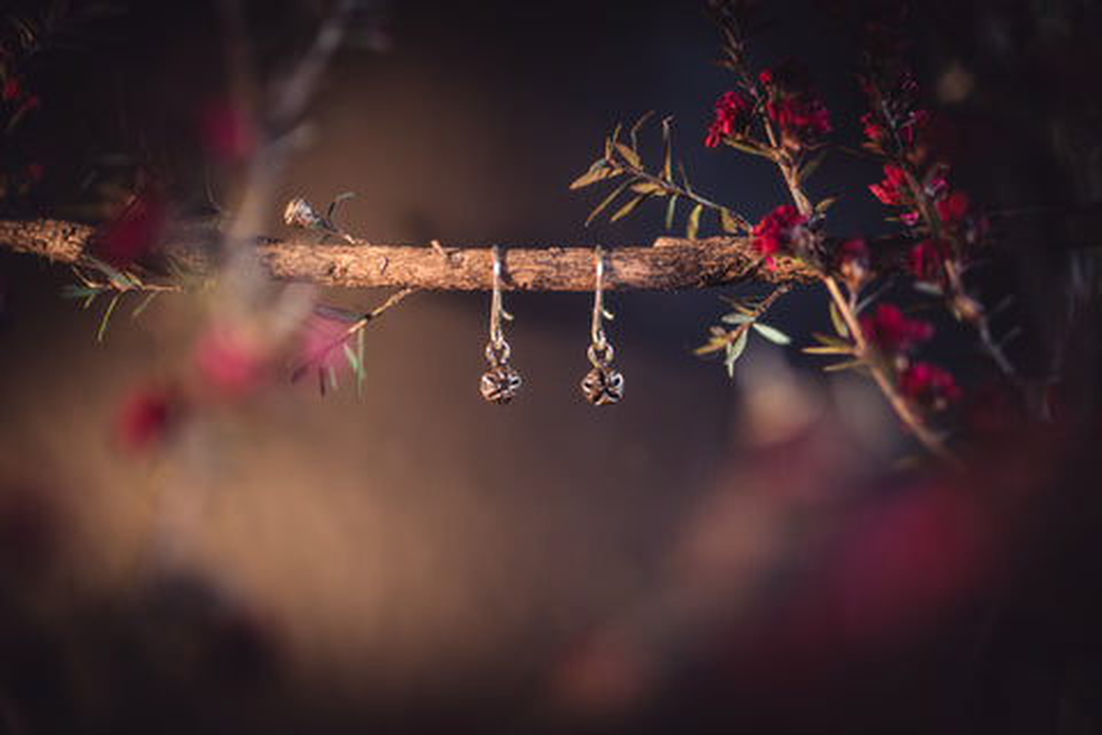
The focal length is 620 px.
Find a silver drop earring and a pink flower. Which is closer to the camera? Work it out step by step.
Silver drop earring: pixel (600, 352), depth ≈ 13.1 cm
Pink flower: pixel (894, 329), depth ≈ 10.1 cm
Comparison: 10.1 < 13.1
Closer: pink flower
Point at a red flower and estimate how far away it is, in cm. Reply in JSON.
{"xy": [795, 104], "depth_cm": 11.3}
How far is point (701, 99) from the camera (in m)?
0.159
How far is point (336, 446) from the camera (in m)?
0.171
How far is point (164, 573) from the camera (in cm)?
9.5
